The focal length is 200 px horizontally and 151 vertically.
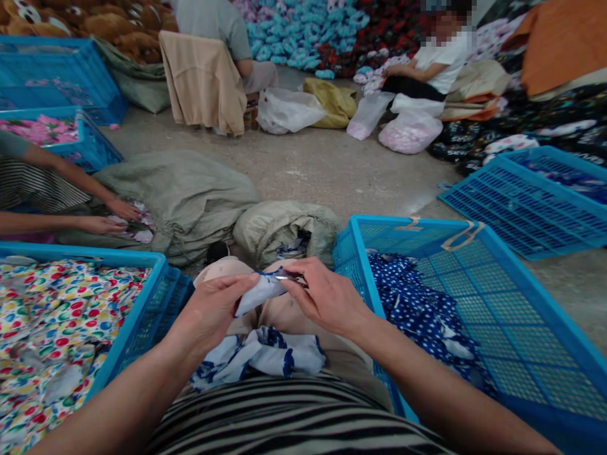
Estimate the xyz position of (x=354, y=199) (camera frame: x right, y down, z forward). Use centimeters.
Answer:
(31.8, -24.1, 135.5)

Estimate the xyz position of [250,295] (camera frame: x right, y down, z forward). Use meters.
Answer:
(-0.071, 0.120, 0.251)

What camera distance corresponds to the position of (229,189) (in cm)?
91.7

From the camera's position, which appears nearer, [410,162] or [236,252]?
[236,252]

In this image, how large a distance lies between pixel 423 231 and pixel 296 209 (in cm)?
49.5

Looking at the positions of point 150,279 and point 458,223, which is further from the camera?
point 458,223

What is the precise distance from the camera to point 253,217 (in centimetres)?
77.8

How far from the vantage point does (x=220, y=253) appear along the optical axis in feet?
2.916

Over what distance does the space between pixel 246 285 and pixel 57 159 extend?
0.925 meters

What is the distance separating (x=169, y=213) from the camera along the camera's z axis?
0.753 meters

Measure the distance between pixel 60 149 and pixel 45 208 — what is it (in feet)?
1.141

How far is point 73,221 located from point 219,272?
1.922ft

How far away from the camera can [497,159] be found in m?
1.243

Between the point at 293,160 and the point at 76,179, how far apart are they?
1253mm

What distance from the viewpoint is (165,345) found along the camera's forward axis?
0.548 ft

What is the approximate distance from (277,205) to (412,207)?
1.055 m

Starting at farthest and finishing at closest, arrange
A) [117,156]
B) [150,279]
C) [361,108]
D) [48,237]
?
[361,108]
[117,156]
[48,237]
[150,279]

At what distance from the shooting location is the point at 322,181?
142.9 centimetres

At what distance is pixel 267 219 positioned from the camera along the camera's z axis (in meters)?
0.781

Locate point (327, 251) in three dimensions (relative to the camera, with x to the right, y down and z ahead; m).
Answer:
(0.087, 0.122, 0.788)

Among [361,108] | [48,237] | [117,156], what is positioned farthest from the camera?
[361,108]

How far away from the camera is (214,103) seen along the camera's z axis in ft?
4.007

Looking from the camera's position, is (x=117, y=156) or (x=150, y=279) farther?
(x=117, y=156)
